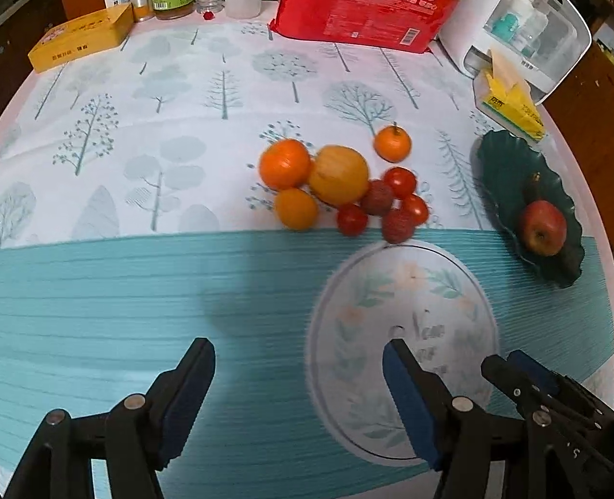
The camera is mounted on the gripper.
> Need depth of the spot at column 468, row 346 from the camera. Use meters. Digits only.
0.242
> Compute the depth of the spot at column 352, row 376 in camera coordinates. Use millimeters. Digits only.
214
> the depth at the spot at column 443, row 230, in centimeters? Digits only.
28.3
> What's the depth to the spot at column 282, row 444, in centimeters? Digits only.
18.5
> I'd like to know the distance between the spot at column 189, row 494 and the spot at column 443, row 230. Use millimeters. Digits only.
333
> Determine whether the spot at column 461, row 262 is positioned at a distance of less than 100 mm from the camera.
No
